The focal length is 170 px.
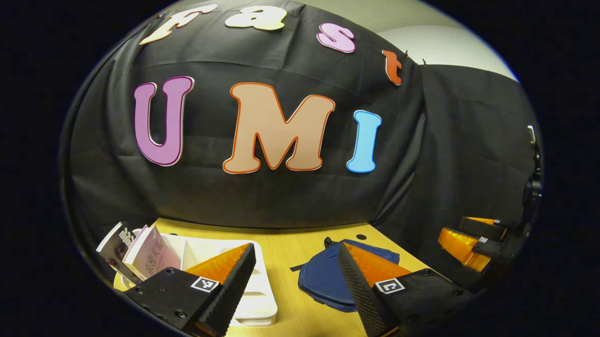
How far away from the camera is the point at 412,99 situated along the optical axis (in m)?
0.601

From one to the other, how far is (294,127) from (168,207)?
0.612 meters

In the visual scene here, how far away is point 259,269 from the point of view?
27.3cm

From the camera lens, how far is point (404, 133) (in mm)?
650

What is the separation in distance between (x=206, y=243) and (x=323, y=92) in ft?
1.952

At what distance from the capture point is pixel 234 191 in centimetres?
52.8

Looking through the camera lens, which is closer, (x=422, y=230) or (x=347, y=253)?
(x=347, y=253)

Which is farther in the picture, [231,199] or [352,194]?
[352,194]

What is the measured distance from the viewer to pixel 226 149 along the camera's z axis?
450 mm

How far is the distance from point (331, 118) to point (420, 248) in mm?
838

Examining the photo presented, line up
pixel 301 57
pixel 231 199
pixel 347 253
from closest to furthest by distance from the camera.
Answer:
pixel 347 253 → pixel 301 57 → pixel 231 199

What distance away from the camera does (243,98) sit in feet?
1.315

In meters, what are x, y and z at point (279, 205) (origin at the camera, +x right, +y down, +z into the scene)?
(-0.077, 0.162, 0.613)

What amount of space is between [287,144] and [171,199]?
0.505m

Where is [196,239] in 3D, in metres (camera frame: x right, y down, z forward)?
(-0.243, 0.187, 0.296)

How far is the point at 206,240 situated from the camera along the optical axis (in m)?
0.306

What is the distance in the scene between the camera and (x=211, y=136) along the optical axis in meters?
0.419

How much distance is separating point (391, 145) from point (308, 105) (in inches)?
17.53

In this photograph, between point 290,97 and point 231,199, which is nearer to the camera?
point 290,97

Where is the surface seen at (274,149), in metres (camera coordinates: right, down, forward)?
(-0.077, -0.068, 0.499)

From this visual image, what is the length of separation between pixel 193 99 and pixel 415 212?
1.091 metres

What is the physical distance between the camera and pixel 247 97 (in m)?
0.403

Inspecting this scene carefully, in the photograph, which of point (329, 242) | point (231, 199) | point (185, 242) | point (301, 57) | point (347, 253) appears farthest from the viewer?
point (329, 242)
